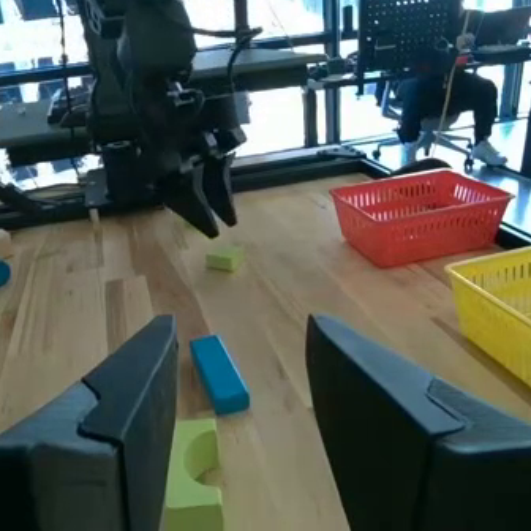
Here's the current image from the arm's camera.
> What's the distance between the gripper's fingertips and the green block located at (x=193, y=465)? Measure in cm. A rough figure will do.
Roughly 21 centimeters.
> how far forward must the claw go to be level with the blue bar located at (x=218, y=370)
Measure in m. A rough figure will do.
Estimated 0.22 meters.
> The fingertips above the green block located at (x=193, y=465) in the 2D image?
Yes.
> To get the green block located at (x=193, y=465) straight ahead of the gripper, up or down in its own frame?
Move down.
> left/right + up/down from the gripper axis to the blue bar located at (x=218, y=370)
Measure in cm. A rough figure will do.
It's 1 centimeter right and 15 centimeters down.
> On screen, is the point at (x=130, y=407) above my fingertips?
No.
